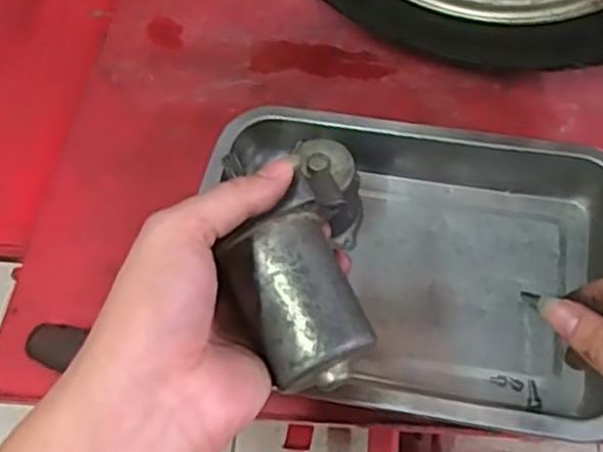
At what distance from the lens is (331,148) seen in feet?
1.585

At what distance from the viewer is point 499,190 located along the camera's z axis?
1.728 ft

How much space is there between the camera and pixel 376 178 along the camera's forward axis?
1.801ft

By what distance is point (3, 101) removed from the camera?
60.9 cm

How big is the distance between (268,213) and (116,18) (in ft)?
1.350

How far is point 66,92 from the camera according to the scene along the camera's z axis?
0.610 m

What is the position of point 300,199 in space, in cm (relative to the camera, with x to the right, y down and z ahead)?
(0.1, -1.3, 31.5)

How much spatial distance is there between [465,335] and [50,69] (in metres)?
0.418

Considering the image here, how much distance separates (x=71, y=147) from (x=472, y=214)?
332 millimetres

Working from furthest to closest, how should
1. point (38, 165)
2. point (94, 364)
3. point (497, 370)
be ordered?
point (38, 165) → point (497, 370) → point (94, 364)

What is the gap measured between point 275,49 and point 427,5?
150 millimetres

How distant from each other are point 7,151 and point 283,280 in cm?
37.2

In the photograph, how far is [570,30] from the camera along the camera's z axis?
48.8 cm

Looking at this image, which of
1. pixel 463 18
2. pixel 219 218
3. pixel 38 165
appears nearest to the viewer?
pixel 219 218

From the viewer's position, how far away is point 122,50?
63.1 cm

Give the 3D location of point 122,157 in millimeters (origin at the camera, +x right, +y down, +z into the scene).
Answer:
(-146, -59, 597)

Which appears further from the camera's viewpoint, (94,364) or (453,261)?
(453,261)

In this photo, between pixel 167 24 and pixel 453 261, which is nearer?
pixel 453 261

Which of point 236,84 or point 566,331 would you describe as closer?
point 566,331

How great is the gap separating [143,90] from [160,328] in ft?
1.283

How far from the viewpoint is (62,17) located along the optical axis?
658 millimetres

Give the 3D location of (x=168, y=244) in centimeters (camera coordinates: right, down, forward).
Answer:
(-4.9, 0.6, 27.1)

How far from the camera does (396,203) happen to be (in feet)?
1.772
